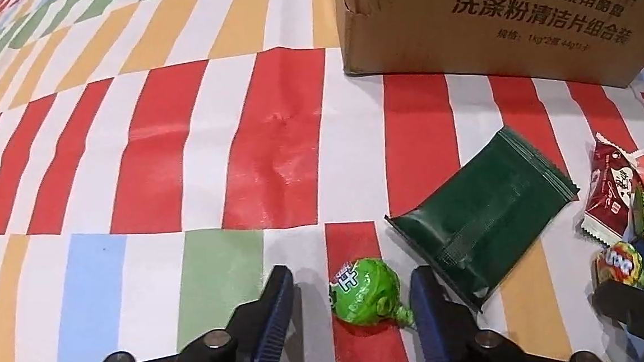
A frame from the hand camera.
**After mirroring the image left-to-right, would the red candy packet @ (611, 193) sit to the right or left of the dark green packet @ (485, 221)?**
left

**Which side should I shove the red candy packet @ (611, 193) from, right or left, so it slides out of the frame across the more distant side edge?**
right

**Does a push to the left in the image carry the multicoloured wrapper toward or away from the green lollipop?**
toward

**If the multicoloured wrapper is handed over to where the dark green packet @ (485, 221) sits, which way does it travel in the image, left or right?**
left

